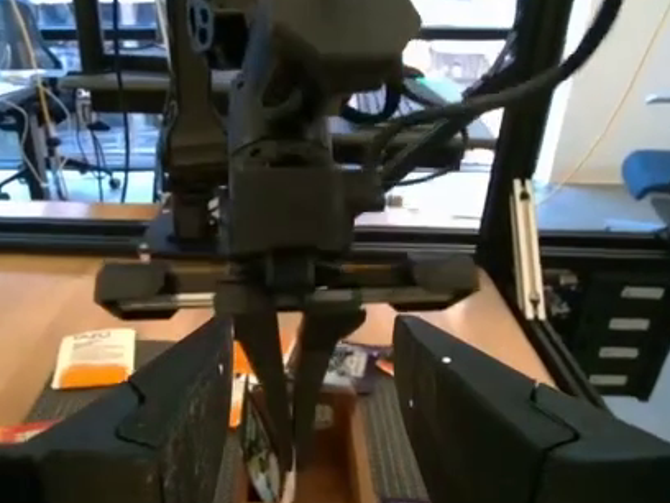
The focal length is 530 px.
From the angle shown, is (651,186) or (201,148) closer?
(201,148)

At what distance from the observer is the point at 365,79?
22.6 centimetres

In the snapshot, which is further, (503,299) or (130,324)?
(503,299)

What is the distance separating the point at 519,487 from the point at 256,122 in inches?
8.42

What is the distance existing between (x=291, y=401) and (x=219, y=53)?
188mm

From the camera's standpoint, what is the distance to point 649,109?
9.286 feet

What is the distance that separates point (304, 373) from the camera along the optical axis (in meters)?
0.256

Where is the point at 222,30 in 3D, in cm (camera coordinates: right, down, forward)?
(-6.0, -11.6, 27.4)

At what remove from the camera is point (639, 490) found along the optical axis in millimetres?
50

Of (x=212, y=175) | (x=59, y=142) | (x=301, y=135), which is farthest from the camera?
(x=59, y=142)

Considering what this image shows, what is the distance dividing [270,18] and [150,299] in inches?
5.25

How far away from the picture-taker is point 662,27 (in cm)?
265.8

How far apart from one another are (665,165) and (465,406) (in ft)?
9.246

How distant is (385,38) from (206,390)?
18.9 centimetres

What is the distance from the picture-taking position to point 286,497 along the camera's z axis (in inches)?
10.87

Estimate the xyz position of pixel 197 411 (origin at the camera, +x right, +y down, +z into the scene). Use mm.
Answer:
(-19, 22, 70)

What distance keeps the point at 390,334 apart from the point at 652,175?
2.304m

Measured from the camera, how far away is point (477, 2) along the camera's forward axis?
303.9 cm

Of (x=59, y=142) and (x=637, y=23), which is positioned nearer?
(x=59, y=142)

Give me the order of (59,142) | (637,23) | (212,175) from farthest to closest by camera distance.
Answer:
1. (637,23)
2. (59,142)
3. (212,175)

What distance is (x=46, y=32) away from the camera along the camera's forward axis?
2.772 m

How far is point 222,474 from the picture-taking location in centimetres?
37.0

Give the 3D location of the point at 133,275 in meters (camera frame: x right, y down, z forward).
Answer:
(-0.095, 0.011, 0.240)
